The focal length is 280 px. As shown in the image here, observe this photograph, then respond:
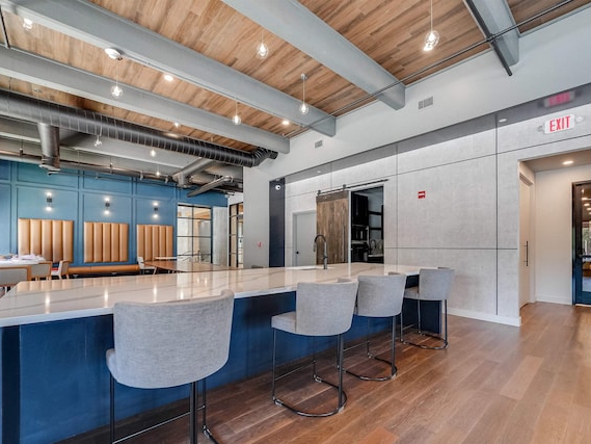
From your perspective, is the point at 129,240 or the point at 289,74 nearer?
the point at 289,74

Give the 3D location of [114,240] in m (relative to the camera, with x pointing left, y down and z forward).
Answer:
(6.00, 0.62, 9.59)

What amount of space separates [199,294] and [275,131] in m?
5.67

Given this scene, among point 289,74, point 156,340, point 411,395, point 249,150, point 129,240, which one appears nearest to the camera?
point 156,340

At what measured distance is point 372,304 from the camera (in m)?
2.45

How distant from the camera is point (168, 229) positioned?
10.6m

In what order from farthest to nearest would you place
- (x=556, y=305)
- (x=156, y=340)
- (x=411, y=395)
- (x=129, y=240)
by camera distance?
(x=129, y=240), (x=556, y=305), (x=411, y=395), (x=156, y=340)

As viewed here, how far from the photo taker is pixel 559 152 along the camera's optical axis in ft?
12.1

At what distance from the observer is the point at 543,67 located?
134 inches

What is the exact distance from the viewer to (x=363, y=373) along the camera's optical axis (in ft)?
8.52

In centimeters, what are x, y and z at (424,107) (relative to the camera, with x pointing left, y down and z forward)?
(-209, -185, 455)

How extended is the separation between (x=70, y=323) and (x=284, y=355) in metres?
1.67

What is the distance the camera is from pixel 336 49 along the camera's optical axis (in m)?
3.44

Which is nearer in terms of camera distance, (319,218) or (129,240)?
(319,218)

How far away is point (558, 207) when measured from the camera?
17.6 feet

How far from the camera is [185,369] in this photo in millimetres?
1356

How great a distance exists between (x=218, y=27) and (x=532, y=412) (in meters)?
4.62

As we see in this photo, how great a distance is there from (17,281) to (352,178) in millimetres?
6509

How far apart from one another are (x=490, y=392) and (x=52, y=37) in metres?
5.84

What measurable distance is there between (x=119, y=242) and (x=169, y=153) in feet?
12.3

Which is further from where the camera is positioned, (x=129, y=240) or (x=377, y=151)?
(x=129, y=240)

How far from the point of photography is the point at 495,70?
12.4ft

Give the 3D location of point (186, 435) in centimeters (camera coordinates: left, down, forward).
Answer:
(68, 133, 179)
